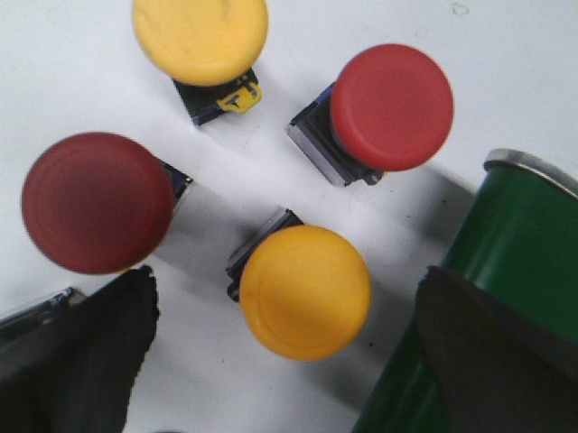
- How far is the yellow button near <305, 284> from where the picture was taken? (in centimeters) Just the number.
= 12.7
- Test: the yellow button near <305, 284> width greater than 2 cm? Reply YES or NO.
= YES
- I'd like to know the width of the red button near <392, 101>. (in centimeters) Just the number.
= 3.7
